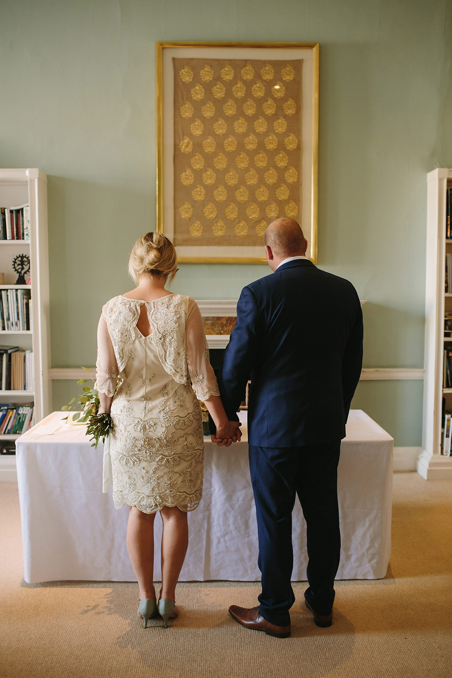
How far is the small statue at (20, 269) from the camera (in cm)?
386.1
